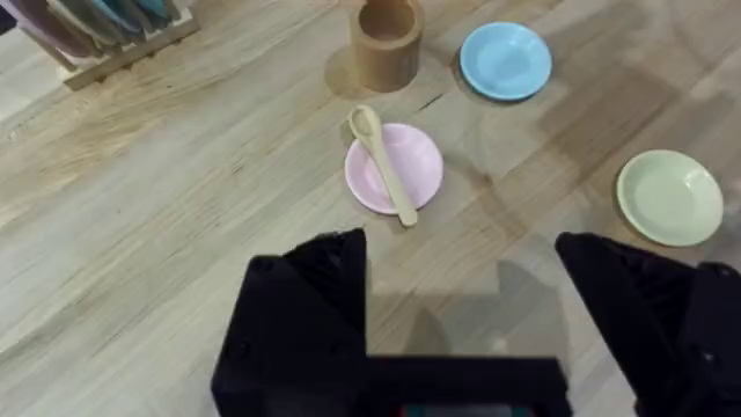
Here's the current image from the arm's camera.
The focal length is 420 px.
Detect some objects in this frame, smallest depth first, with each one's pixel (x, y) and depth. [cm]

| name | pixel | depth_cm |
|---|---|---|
| pink plate | [34, 15] | 30.4 |
| green plate | [672, 199] | 33.4 |
| pink plate | [418, 162] | 34.6 |
| wooden spoon | [365, 124] | 34.8 |
| wooden cup | [386, 34] | 36.5 |
| wooden dish rack | [76, 74] | 36.9 |
| blue plate | [500, 60] | 37.7 |

